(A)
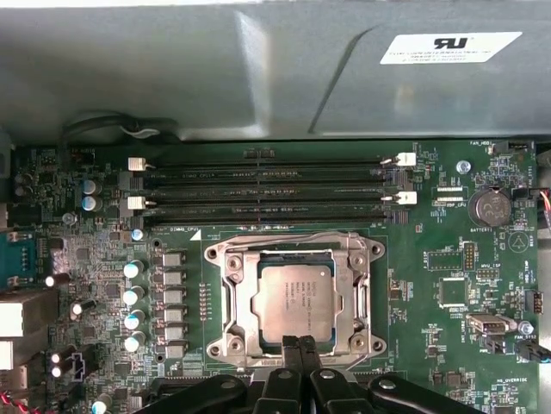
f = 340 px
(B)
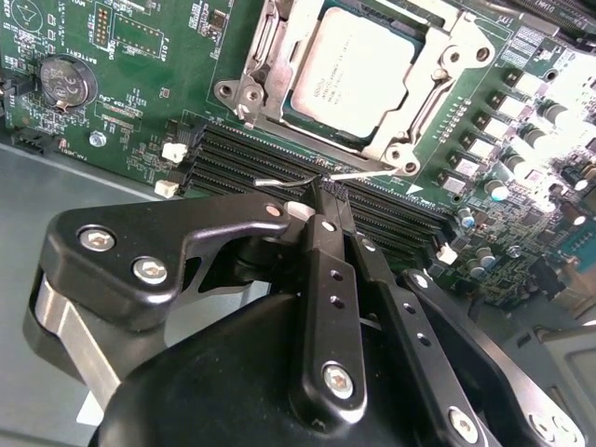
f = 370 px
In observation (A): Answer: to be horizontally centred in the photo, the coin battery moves left.
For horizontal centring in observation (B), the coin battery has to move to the right.
